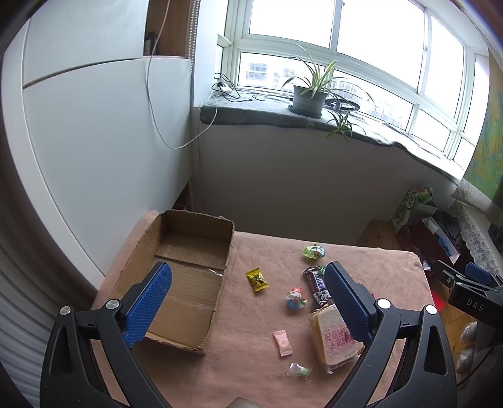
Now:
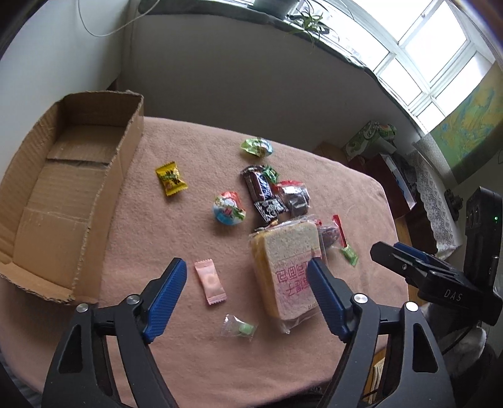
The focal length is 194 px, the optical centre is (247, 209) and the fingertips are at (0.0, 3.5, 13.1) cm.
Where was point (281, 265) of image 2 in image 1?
[328, 331]
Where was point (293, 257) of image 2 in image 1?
[336, 326]
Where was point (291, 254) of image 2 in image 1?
[334, 324]
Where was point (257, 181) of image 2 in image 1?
[314, 278]
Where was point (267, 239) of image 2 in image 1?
[319, 316]
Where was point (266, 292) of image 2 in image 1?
[318, 348]
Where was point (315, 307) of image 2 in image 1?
[350, 356]
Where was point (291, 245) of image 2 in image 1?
[335, 318]
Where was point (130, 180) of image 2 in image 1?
[229, 280]
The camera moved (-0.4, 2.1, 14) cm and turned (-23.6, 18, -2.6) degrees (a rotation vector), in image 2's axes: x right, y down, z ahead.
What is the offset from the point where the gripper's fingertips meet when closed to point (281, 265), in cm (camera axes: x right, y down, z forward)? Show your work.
In image 1: (328, 331)
Lens distortion: too large to triangulate
Estimated depth ≈ 19.1 cm
Right of the camera ≈ 3.5 cm
Down from the camera ≈ 5.9 cm
From the fingertips = (right, down, depth) - fingertips = (3.5, 5.9, 19.1) - (0.0, 3.5, 13.1) = (3.5, 2.4, 6.0) cm
Would the fingertips close on that exact spot? no
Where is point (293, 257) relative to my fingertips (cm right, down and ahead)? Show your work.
In image 1: (336, 326)
Lens distortion: too large to triangulate
Estimated depth ≈ 19.8 cm
Right of the camera ≈ 4.9 cm
Down from the camera ≈ 5.2 cm
From the fingertips = (right, down, depth) - fingertips = (4.9, 5.2, 19.8) - (0.0, 3.5, 13.1) = (4.9, 1.7, 6.7) cm
Would the fingertips close on that exact spot? no
